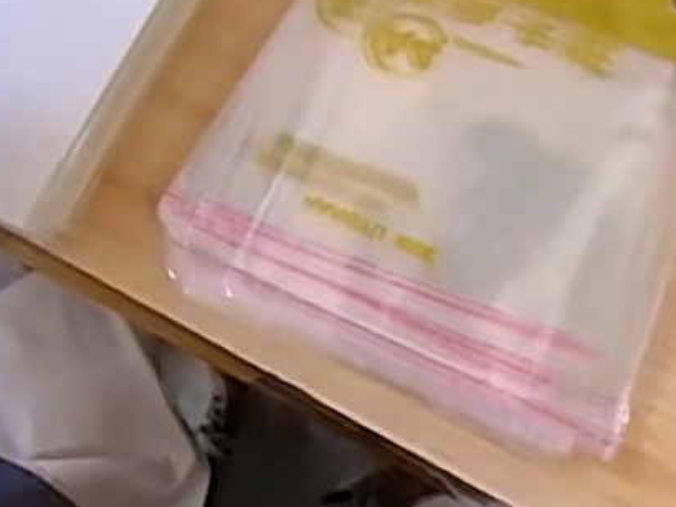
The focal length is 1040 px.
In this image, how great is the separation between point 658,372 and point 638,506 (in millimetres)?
72

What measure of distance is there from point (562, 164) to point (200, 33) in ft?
0.76

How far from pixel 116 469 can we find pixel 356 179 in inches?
8.84

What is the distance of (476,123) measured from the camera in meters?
0.61

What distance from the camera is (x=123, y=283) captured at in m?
0.57

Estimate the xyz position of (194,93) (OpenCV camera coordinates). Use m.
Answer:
(-0.087, -0.097, 0.618)

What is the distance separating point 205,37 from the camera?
632mm

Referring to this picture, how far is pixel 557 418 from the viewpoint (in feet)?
1.82

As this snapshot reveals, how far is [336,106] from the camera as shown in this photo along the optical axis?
61.0 cm

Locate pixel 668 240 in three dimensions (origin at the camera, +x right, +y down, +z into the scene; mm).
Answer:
(185, -8, 596)

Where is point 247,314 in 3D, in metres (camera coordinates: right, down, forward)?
(-0.049, 0.032, 0.565)

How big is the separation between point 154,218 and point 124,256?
27 mm

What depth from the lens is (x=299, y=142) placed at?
0.60 m

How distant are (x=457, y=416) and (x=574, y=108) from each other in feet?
0.65

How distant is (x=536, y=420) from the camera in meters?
0.56

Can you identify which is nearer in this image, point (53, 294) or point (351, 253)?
point (351, 253)

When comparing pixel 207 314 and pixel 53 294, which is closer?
pixel 207 314

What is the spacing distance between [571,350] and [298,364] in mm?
146

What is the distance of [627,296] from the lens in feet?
1.91

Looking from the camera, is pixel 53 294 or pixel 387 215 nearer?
pixel 387 215

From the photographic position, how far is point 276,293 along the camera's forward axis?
0.57 m
